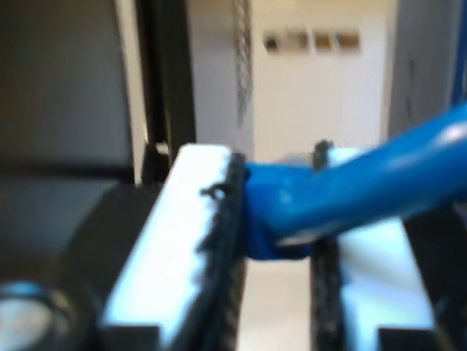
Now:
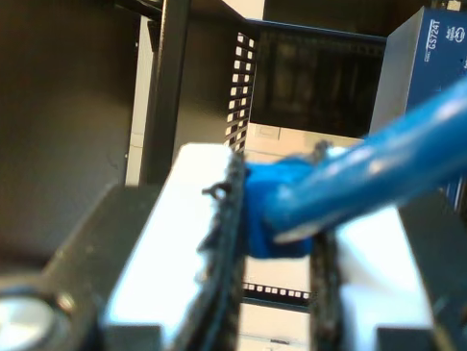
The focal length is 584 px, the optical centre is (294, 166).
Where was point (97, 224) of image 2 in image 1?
on the gripper
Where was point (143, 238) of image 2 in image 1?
on the gripper
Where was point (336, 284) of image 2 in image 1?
on the gripper
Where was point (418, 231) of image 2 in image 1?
on the gripper
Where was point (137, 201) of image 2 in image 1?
on the gripper
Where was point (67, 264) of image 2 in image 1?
on the gripper
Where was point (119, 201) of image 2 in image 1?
on the gripper
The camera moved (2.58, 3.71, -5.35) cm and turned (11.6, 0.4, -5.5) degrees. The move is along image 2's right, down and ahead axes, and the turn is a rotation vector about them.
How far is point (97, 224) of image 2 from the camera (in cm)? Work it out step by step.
Same point in image 1: it moves with the camera, so can't triangulate
Depth by eye ≈ 8.2 cm
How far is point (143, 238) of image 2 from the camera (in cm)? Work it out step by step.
Same point in image 1: it moves with the camera, so can't triangulate
Depth by eye ≈ 7.9 cm
